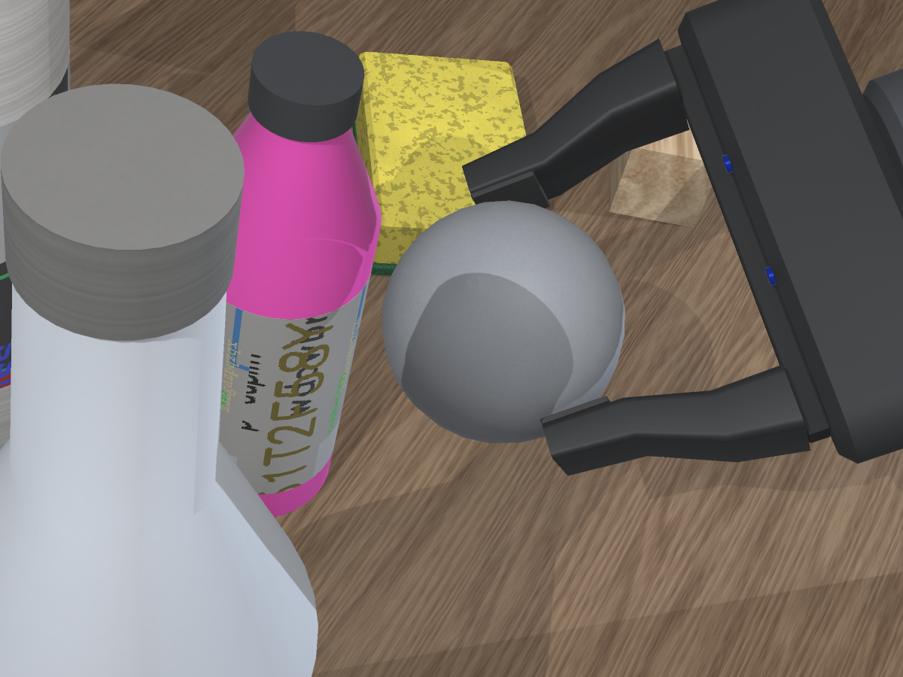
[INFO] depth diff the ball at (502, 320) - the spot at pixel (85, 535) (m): 0.16
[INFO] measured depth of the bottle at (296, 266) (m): 0.42
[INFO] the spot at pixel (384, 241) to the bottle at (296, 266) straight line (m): 0.16
